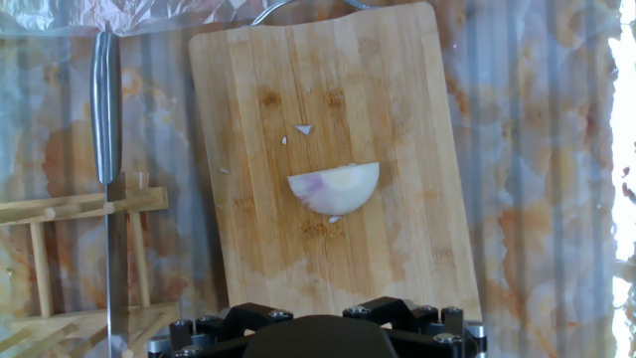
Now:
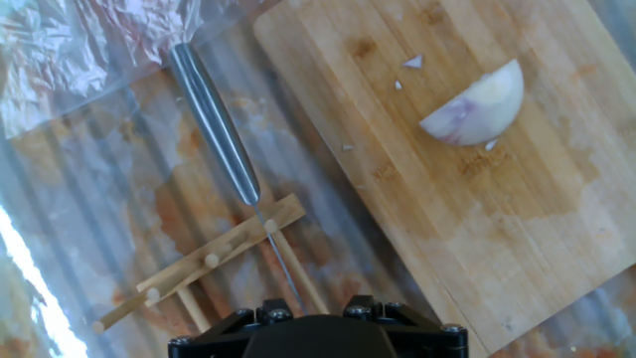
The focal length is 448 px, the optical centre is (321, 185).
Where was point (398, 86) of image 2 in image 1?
[285, 141]
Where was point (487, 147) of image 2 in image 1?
[330, 220]
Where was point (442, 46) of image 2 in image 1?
[331, 126]
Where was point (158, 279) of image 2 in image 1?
[17, 207]
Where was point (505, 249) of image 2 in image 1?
[309, 304]
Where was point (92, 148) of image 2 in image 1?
[14, 74]
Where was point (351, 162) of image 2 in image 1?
[220, 183]
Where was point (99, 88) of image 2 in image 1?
[42, 27]
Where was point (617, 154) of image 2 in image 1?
[425, 269]
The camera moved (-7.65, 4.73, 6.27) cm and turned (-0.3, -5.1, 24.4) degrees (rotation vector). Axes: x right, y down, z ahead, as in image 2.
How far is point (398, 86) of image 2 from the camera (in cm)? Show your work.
Same point in image 1: (285, 141)
Lens distortion: small
With the camera's turn undone = (285, 141) rotated by (0.3, 5.1, -24.4) degrees = (308, 149)
Parallax in x = 308 − 398 = -90 px
Pixels from centre = 308 − 321 = -13 px
Depth = (focal length × move right − pixels from centre × move ahead) / parallax = (448 × (-7.65) − (-13) × 6.27) / (-90) = (-3427.2 − (-81.51)) / (-90) = -3345.69 / (-90) = 37.2 cm
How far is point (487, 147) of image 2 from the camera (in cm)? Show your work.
Same point in image 1: (330, 220)
Lens distortion: small
With the camera's turn undone = (330, 220) rotated by (0.3, 5.1, -24.4) degrees = (382, 203)
Parallax in x = 382 − 487 = -105 px
Pixels from centre = 382 − 321 = 61 px
Depth = (focal length × move right − pixels from centre × move ahead) / parallax = (448 × (-7.65) − 61 × 6.27) / (-105) = (-3427.2 − 382.47) / (-105) = -3809.67 / (-105) = 36.3 cm
